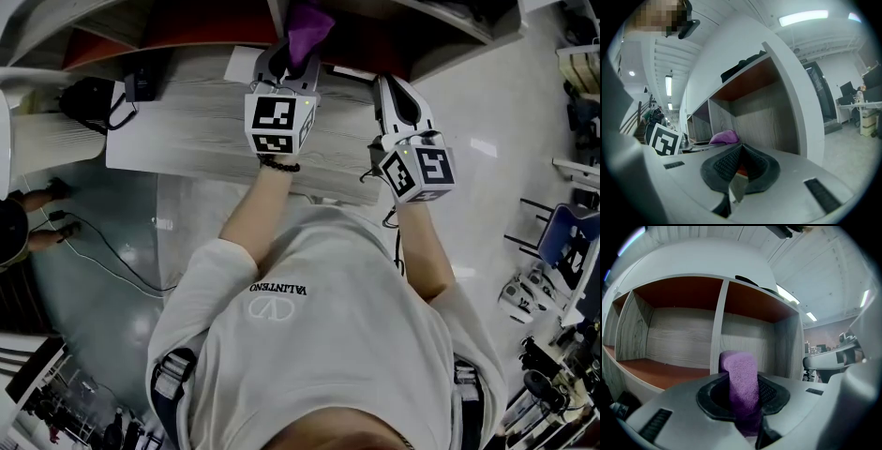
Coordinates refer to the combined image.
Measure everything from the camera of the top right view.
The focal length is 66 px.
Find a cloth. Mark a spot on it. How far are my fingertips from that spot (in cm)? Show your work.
Where the fingertips would meet: at (737, 140), depth: about 10.7 cm
Cloth: at (724, 137), depth: about 19.5 cm
Ahead = object depth - fingertip depth = 19.5 - 10.7 = 8.8 cm
Right of the fingertips: about -4.7 cm
Down from the fingertips: about 3.2 cm
Total distance = sqrt(ahead^2 + right^2 + down^2) = sqrt(8.8^2 + (-4.7)^2 + 3.2^2) = 10.5 cm
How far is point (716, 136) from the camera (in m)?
0.191
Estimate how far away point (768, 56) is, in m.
0.108
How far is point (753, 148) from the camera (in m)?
0.085
